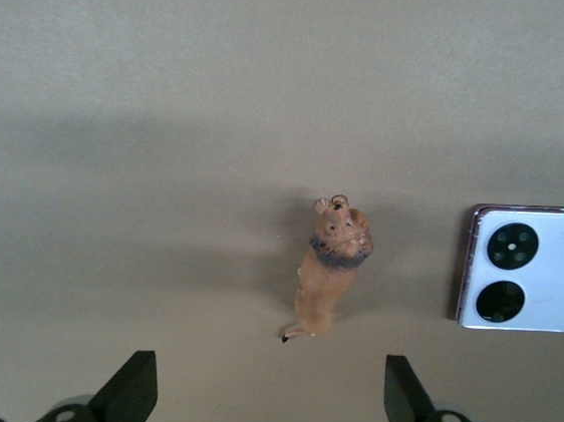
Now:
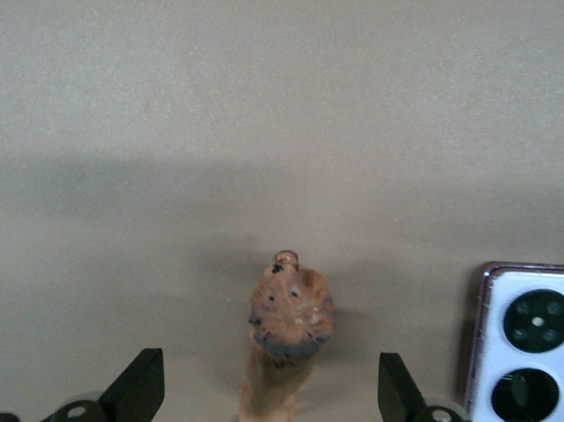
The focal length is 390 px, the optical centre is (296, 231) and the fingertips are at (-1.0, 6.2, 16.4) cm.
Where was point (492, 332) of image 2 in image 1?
[478, 255]
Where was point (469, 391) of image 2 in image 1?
[460, 300]
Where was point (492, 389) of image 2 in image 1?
[477, 297]
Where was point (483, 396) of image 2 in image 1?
[470, 302]
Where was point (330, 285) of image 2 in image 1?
[367, 220]
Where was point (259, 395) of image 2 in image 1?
[314, 300]
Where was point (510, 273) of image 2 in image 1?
[493, 211]
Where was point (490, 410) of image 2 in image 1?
[475, 313]
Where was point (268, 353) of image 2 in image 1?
[327, 267]
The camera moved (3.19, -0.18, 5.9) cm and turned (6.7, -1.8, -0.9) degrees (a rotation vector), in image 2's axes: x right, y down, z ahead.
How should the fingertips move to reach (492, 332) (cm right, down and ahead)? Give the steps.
In image 1: (478, 255)
Lens distortion: small
Corrected for the turn = (478, 255) rotated by (-6.7, 1.8, 0.9) degrees = (495, 305)
Disparity in y = 305 - 332 = -27 px
Pixels from centre = 305 - 231 = 74 px
Depth = (focal length * move down - pixels from centre * move ahead) / disparity = (390 * (-0.18) - 74 * 5.9) / (-27) = (-70.2 - 436.6) / (-27) = -506.8 / (-27) = 18.8 cm
Right of the camera = (x - centre x) * depth / focal length = (492 - 296) * 18.8 / 390 = 9.4 cm
Down from the camera = (y - centre y) * depth / focal length = (332 - 231) * 18.8 / 390 = 4.9 cm
From the fingertips = (right, down, depth) - fingertips = (9.4, 4.9, 18.8) - (-1.0, 6.2, 16.4) = (10.4, -1.3, 2.4) cm
Would closing now pinch that exact spot? no
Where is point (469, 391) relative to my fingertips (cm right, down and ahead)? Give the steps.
In image 1: (460, 300)
Lens distortion: small
Corrected for the turn = (460, 300) rotated by (-6.7, 1.8, 0.9) degrees = (478, 352)
Disparity in y = 352 - 391 = -39 px
Pixels from centre = 352 - 231 = 121 px
Depth = (focal length * move down - pixels from centre * move ahead) / disparity = (390 * (-0.18) - 121 * 5.9) / (-39) = (-70.2 - 713.9) / (-39) = -784.1 / (-39) = 20.1 cm
Right of the camera = (x - centre x) * depth / focal length = (469 - 296) * 20.1 / 390 = 8.9 cm
Down from the camera = (y - centre y) * depth / focal length = (391 - 231) * 20.1 / 390 = 8.2 cm
From the fingertips = (right, down, depth) - fingertips = (8.9, 8.2, 20.1) - (-1.0, 6.2, 16.4) = (9.9, 2.0, 3.7) cm
Would closing now pinch that exact spot? no
